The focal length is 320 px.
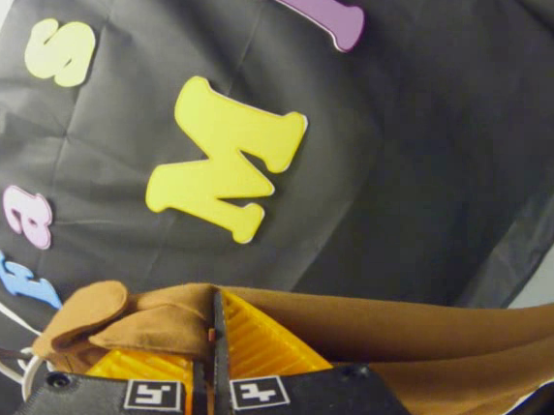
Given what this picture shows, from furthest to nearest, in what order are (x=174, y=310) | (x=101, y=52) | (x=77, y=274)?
(x=77, y=274), (x=101, y=52), (x=174, y=310)

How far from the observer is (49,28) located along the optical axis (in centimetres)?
56.1

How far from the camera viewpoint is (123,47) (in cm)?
59.5

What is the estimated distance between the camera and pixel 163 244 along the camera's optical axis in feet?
2.460

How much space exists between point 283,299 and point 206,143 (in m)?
0.565

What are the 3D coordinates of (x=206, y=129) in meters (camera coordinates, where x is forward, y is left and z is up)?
(0.666, 0.155, 0.200)

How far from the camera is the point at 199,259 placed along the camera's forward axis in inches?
30.42

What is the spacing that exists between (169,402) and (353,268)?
819mm

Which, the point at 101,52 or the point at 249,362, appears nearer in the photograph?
the point at 249,362

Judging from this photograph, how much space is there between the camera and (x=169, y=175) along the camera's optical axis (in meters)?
0.694

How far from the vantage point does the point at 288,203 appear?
0.742 m

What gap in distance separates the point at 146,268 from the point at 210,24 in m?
0.726

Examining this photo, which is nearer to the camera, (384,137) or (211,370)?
(211,370)

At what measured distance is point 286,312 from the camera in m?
0.182

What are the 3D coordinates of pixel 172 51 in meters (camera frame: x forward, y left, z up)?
(0.601, 0.224, 0.407)

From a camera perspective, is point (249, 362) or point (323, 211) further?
point (323, 211)

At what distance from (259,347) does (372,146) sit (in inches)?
27.22

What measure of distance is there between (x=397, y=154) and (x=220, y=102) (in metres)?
0.455

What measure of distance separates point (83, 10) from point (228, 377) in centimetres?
94.4

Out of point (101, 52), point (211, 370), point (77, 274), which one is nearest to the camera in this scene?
point (211, 370)

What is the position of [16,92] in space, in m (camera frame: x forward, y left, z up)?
(0.621, 0.758, 0.377)

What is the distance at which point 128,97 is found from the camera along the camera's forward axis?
631 mm

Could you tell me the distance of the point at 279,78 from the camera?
0.638m
